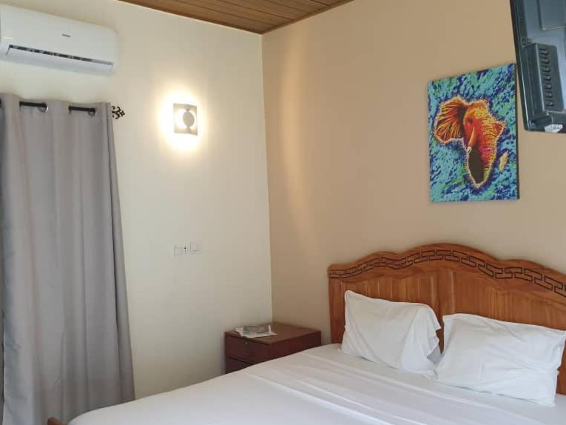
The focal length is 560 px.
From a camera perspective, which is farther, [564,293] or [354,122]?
[354,122]

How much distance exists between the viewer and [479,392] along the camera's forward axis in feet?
7.93

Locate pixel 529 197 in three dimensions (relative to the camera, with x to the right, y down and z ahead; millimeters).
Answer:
(1164, -72, 2592)

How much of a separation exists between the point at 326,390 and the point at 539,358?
0.94m

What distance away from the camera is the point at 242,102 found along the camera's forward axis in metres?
3.99

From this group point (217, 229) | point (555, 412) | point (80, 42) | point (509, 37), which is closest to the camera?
point (555, 412)

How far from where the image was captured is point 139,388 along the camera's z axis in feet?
11.3

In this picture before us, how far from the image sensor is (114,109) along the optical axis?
3332 millimetres

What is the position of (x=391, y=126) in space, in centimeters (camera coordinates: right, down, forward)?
(63, -50, 322)

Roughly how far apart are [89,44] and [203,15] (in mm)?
870

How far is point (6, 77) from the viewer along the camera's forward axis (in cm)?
298

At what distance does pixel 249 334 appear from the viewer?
11.9 ft

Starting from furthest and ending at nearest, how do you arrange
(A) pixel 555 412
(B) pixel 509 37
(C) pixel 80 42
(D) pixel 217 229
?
(D) pixel 217 229, (C) pixel 80 42, (B) pixel 509 37, (A) pixel 555 412

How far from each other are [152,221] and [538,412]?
2.39 metres

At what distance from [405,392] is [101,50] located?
2418mm

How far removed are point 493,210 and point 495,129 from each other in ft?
1.31

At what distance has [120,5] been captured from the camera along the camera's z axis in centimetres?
341

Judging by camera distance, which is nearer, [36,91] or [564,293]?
[564,293]

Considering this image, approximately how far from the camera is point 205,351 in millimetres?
3745

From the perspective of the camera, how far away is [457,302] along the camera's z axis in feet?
9.18

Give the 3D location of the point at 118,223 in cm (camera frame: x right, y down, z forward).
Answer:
(-94, 7, 322)

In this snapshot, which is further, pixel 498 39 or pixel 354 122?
pixel 354 122

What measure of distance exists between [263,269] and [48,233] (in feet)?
5.11
